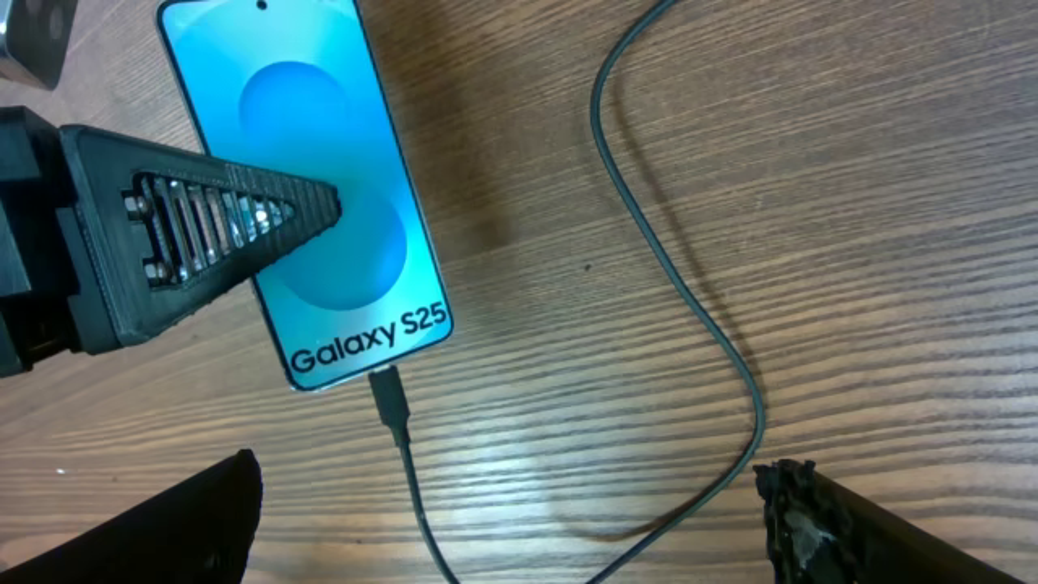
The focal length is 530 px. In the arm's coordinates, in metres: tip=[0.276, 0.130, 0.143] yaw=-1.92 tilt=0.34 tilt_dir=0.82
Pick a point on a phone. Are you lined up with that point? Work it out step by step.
Phone: pixel (271, 59)
Where the gripper would land: (622, 273)
Gap right in the picture ≈ -0.119 m
Gap up in the picture ≈ 0.084 m
Picture right, in the arm's axes = (cos(yaw), sin(yaw)) = (cos(-1.92), sin(-1.92)) = (-0.342, -0.940)
Picture up, in the arm's axes = (-sin(yaw), cos(yaw)) = (0.940, -0.342)
Move = gap right × picture right + gap up × picture up = -0.119 × (-0.342, -0.940) + 0.084 × (0.940, -0.342) = (0.120, 0.083) m
Target = tip + move = (0.276, 0.130) + (0.120, 0.083) = (0.396, 0.213) m
Length of the move = √(0.120² + 0.083²) = 0.146 m
Lined up (within 0.02 m)? 0.146 ≥ 0.02, so no
